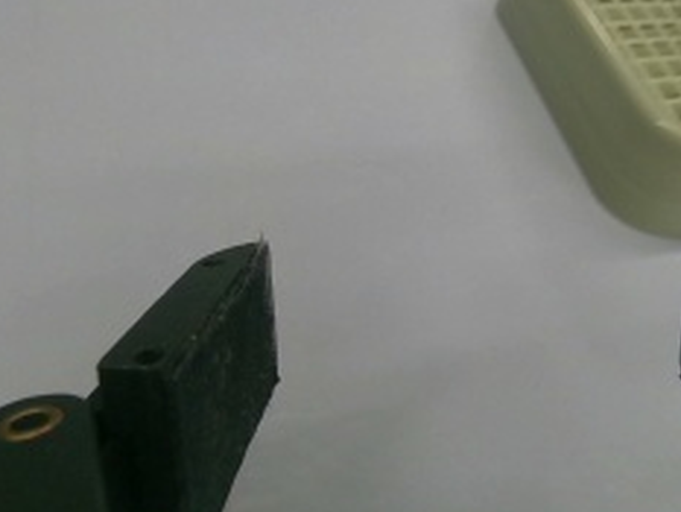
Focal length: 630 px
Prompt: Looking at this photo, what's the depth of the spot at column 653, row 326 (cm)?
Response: That's 15.3 cm.

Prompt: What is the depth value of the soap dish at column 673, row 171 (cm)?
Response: I'd say 15.4 cm.

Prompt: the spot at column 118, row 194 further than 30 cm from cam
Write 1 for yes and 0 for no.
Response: 0

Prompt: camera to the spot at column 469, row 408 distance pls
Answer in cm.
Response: 14.0 cm from the camera.

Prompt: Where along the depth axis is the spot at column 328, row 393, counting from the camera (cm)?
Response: Depth: 14.1 cm.

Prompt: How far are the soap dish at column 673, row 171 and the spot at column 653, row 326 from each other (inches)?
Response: My estimate is 1.6 in.

